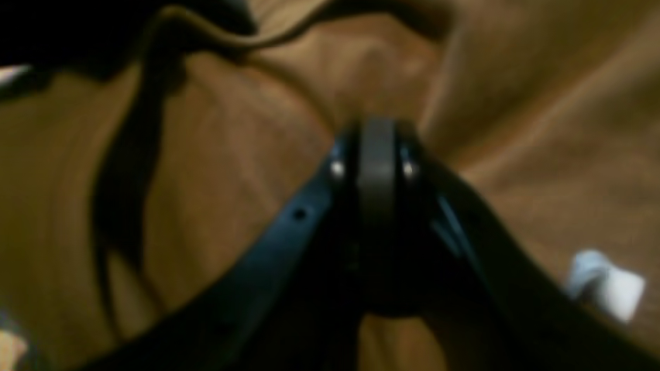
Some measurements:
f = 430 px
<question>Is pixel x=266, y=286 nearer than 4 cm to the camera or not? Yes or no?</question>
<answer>no</answer>
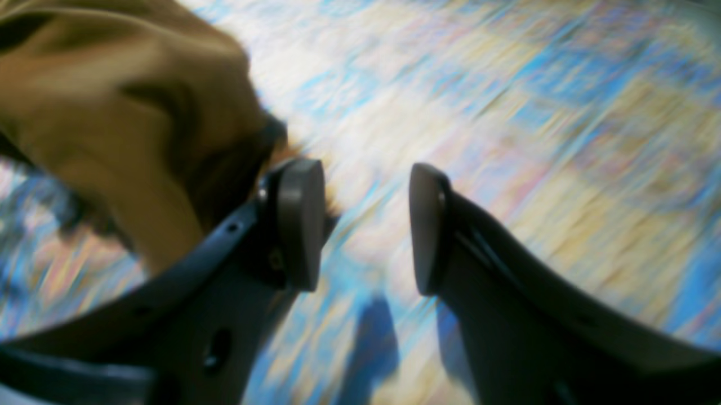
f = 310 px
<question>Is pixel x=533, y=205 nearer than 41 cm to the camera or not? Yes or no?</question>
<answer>yes</answer>
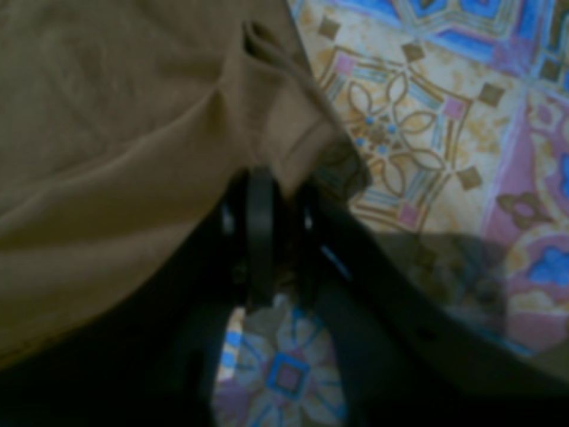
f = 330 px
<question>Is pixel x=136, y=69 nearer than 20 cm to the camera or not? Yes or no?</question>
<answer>yes</answer>
